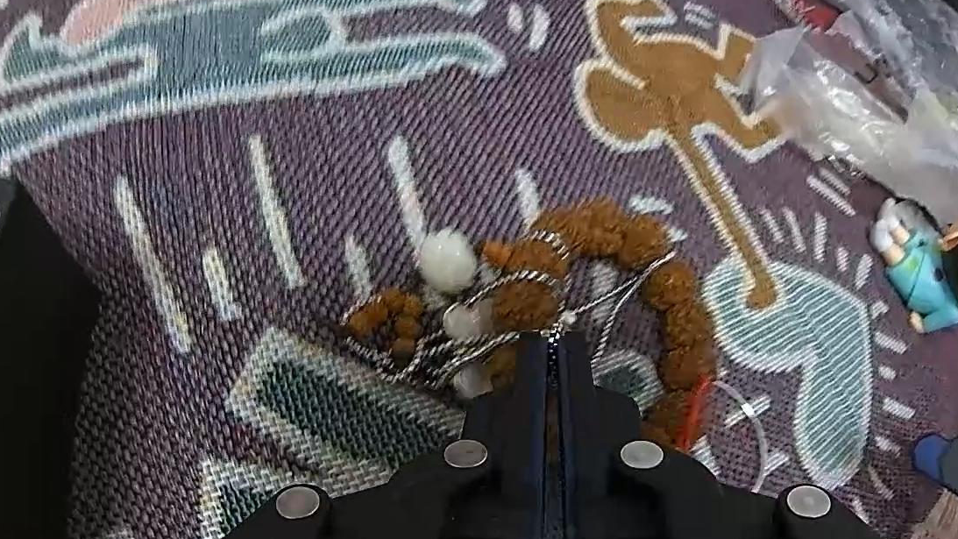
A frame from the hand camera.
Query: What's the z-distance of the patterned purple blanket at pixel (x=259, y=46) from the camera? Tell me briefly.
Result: That's 177 mm.
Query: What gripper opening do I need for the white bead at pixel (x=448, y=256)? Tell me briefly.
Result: Approximately 17 mm.
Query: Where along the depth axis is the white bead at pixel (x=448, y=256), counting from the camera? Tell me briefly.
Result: It's 154 mm away.
